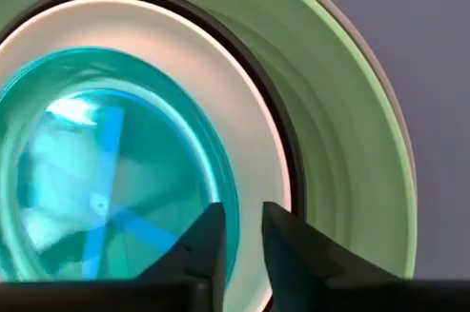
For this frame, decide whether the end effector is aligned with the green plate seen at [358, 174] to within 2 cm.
No.
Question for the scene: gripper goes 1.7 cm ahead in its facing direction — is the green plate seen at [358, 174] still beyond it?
Yes.
